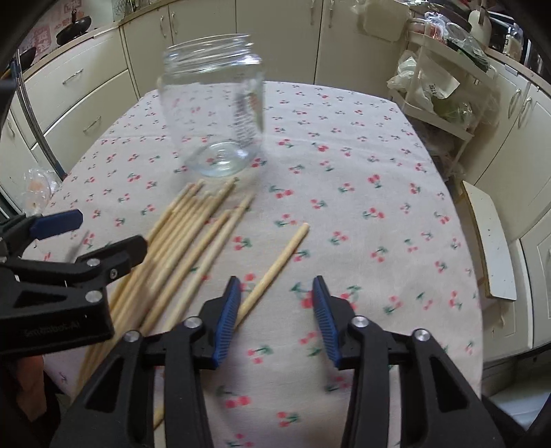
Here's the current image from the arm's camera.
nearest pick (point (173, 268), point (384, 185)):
Point (173, 268).
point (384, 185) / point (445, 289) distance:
11.1 centimetres.
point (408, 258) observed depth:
13.9 centimetres.
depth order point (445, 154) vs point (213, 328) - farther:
Point (445, 154).
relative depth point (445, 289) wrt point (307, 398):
3.2 centimetres.
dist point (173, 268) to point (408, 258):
17.3 centimetres.
